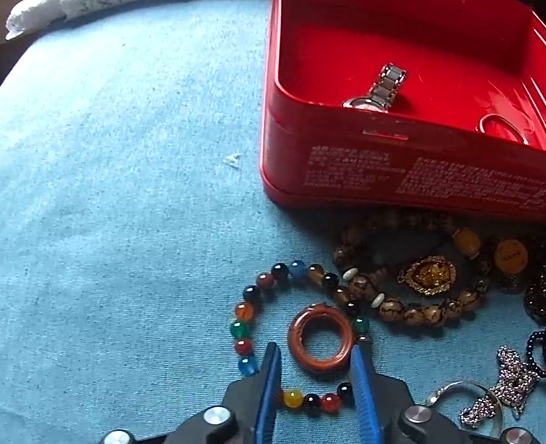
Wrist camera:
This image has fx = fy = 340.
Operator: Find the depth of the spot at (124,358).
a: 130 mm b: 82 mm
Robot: a
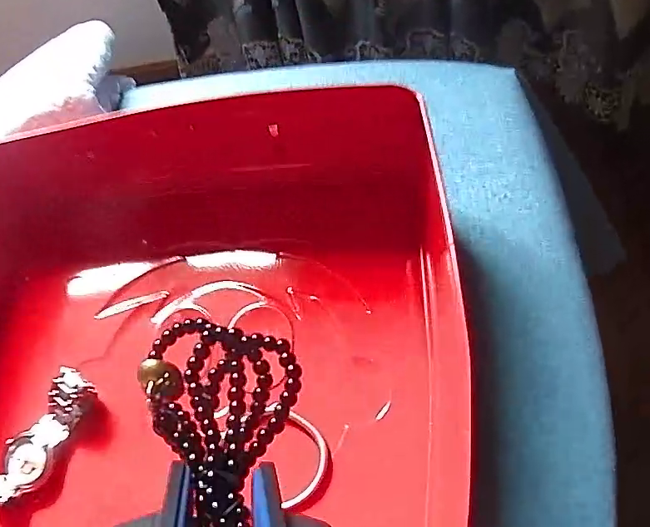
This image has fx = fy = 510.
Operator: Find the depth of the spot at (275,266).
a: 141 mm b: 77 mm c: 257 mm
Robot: c
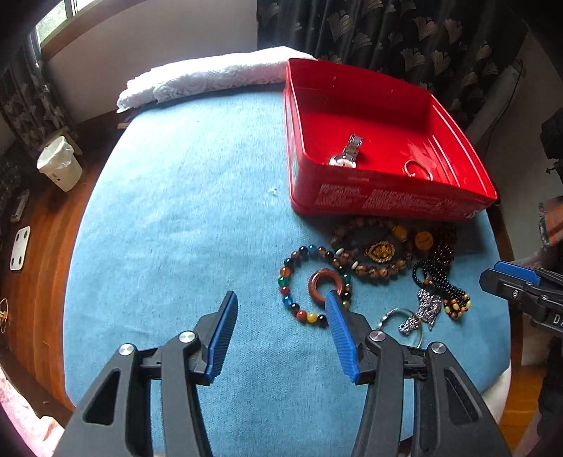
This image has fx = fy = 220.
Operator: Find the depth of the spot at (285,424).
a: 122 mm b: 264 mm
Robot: a
